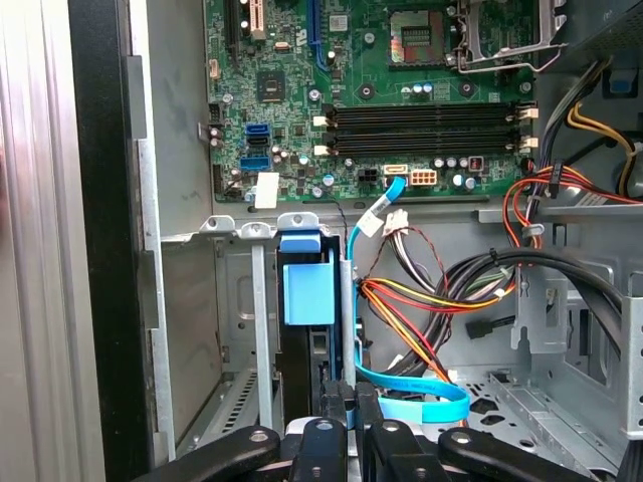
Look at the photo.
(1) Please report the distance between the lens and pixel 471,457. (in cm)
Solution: 9.8 cm or so.
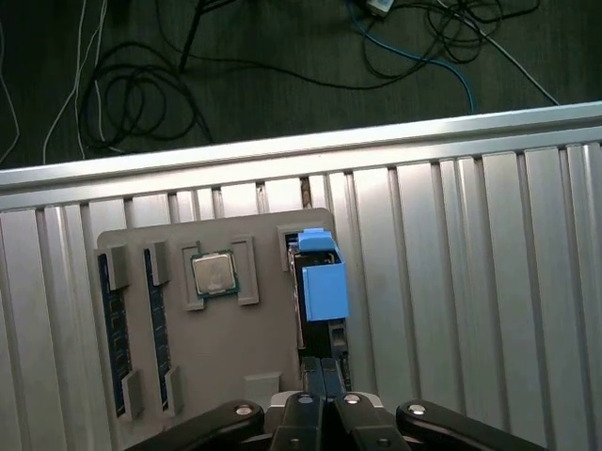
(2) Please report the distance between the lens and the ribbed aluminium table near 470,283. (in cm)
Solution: 34.1 cm or so.
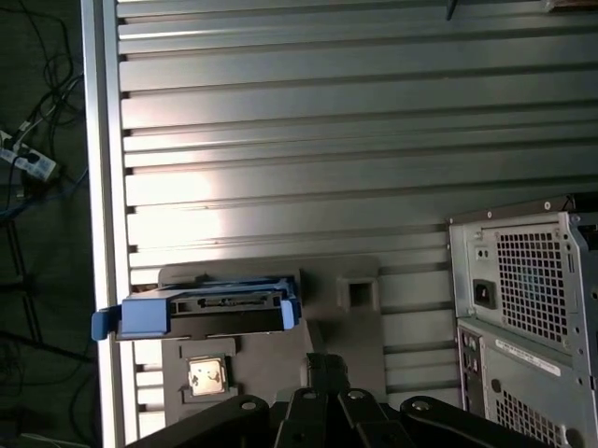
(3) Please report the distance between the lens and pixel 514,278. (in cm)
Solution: 29.1 cm or so.
